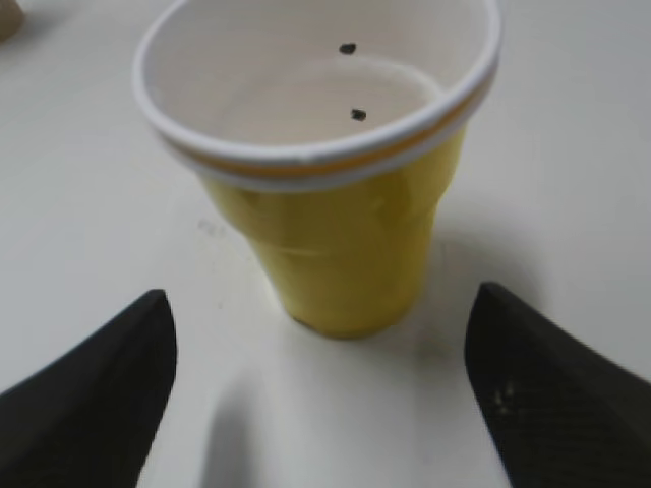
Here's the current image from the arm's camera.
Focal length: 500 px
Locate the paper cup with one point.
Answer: (320, 173)
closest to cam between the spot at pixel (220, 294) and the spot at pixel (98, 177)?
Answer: The closer one is the spot at pixel (220, 294).
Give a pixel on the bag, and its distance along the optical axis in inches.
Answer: This photo doesn't show any bag.
